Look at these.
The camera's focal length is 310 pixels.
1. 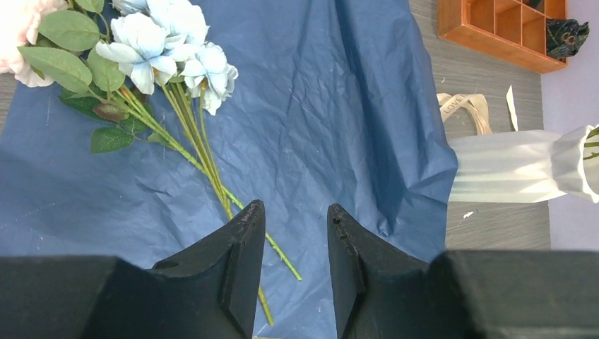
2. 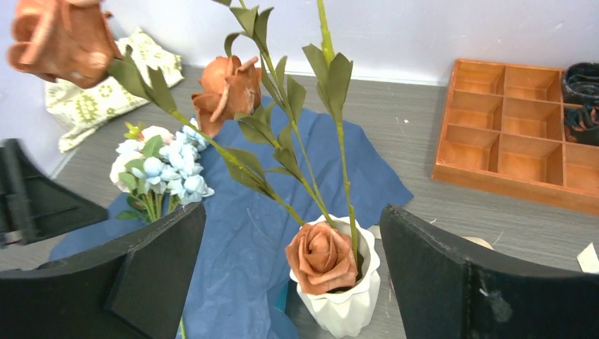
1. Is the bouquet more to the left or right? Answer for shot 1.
Left.
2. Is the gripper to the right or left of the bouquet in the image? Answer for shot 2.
Right.
